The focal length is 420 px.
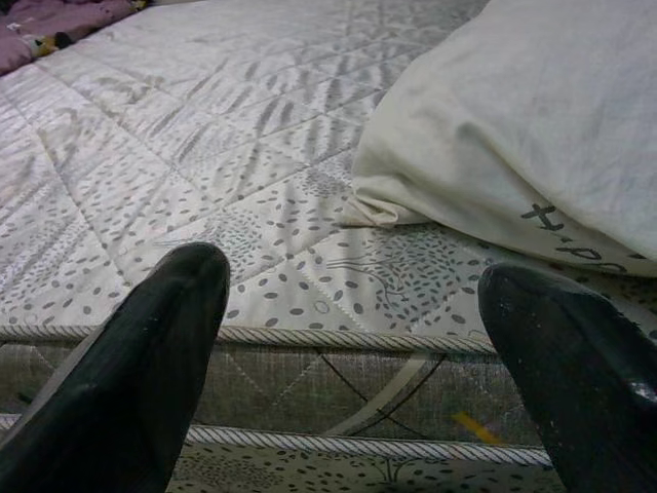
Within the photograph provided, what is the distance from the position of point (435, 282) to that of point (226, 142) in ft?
1.022

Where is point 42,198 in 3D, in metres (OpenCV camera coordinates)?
(-0.295, -0.049, 0.426)

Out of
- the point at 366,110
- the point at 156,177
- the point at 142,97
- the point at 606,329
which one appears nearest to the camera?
the point at 606,329

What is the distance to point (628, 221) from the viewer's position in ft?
0.629

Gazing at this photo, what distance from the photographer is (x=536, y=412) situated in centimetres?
8.0

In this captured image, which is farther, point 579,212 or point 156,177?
point 156,177

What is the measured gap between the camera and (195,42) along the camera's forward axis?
88.9 cm

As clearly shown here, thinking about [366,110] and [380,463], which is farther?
[366,110]

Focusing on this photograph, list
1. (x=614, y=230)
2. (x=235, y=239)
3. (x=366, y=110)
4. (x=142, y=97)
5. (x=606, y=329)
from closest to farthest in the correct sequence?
(x=606, y=329), (x=614, y=230), (x=235, y=239), (x=366, y=110), (x=142, y=97)

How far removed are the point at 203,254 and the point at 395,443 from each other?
0.725 ft

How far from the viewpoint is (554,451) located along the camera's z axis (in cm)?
7.4

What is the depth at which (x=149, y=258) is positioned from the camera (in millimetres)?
328

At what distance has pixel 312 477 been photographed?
12.06 inches

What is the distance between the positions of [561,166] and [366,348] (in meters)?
0.145

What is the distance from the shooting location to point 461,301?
26.2cm

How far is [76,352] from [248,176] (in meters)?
0.362

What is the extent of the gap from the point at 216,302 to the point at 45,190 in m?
0.448

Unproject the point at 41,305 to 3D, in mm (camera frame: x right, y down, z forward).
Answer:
(-209, 43, 302)

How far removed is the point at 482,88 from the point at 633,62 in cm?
7.4

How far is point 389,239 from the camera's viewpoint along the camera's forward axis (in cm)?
31.4

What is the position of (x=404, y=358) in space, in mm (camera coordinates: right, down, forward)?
(44, 66, 244)

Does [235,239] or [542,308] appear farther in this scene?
[235,239]

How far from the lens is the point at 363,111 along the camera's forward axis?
1.662ft
